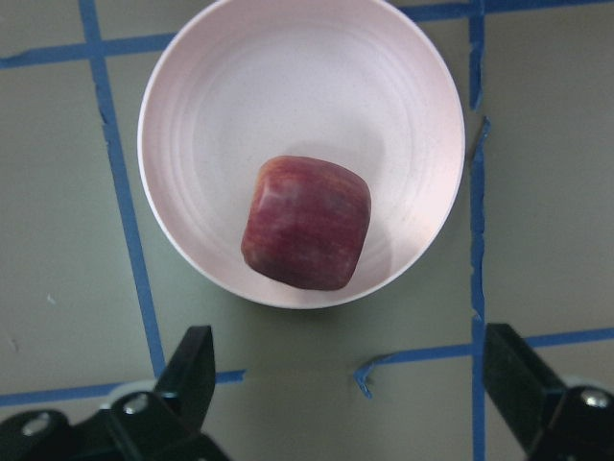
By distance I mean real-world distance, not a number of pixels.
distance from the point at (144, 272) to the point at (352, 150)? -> Just about 16.7 centimetres.
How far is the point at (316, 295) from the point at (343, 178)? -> Close to 9.0 centimetres.
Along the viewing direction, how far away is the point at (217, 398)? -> Approximately 34.3 centimetres.
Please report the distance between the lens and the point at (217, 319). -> 32.6 centimetres, roughly.
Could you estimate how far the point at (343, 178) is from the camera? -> 24.4 centimetres, roughly.
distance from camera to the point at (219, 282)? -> I'd estimate 28.6 centimetres.
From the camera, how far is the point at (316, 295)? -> Its depth is about 29.7 centimetres.
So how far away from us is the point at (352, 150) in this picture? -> About 29.2 centimetres.
